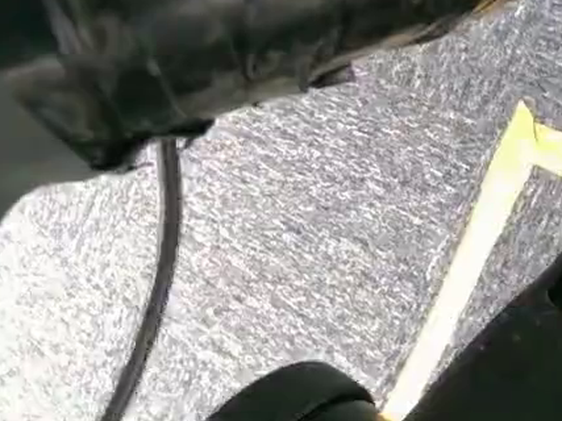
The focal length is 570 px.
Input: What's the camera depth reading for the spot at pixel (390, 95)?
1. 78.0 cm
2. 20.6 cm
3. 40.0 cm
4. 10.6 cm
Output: 3
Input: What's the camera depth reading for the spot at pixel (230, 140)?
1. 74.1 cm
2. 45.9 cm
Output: 2
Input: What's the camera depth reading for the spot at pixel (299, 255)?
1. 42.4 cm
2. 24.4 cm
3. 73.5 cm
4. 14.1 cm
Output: 1
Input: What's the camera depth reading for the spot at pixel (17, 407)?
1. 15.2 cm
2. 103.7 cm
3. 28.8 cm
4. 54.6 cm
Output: 4
